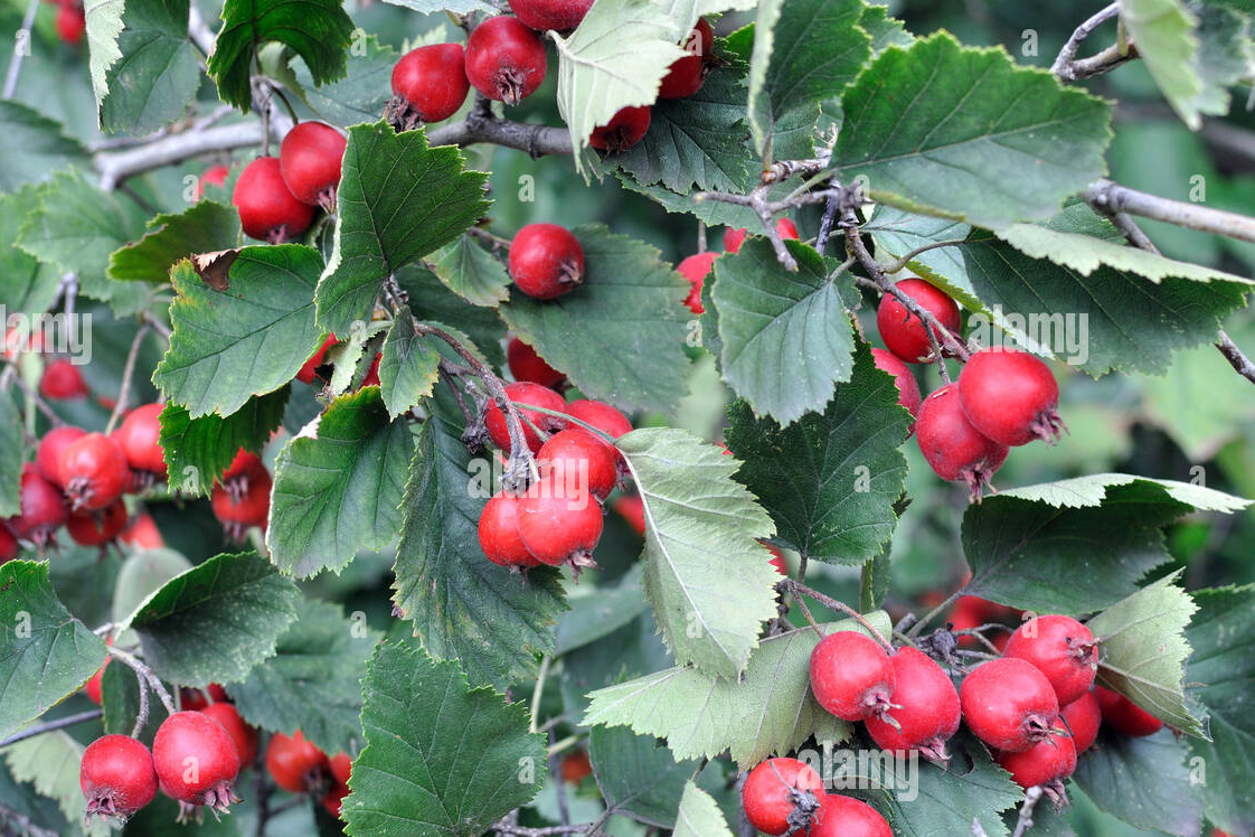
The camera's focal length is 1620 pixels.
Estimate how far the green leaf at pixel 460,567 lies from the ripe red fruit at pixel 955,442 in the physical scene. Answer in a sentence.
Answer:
Measured in 3D, the distance from the ripe red fruit at pixel 955,442 to the green leaf at pixel 460,567 is 7.7 centimetres.
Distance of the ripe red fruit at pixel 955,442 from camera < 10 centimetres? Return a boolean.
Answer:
False
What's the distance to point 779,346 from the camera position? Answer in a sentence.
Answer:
The camera sees point 779,346 at a depth of 22.9 centimetres.
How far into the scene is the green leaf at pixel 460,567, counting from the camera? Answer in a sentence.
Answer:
In camera coordinates, the green leaf at pixel 460,567 has a depth of 25.1 centimetres.
